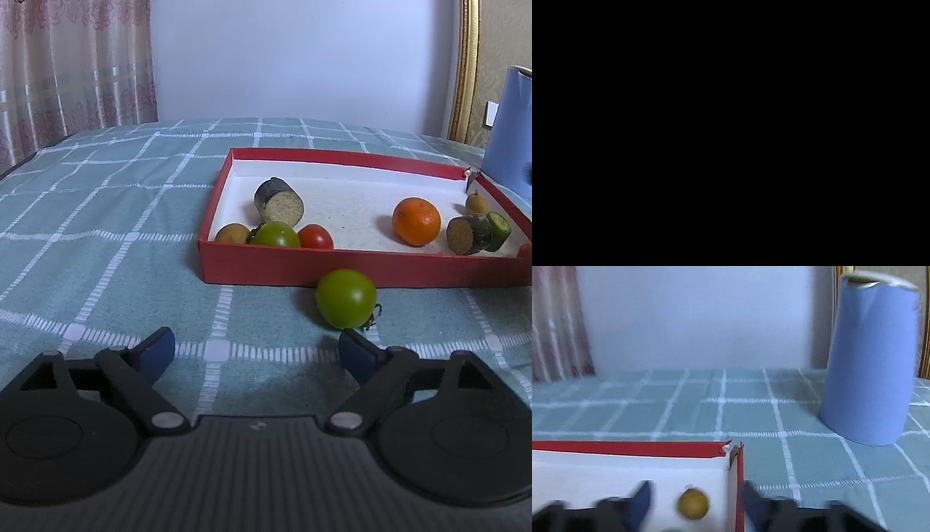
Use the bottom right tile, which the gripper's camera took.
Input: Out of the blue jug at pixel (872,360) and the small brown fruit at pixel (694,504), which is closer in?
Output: small brown fruit
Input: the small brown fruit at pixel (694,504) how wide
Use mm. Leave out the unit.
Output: 30
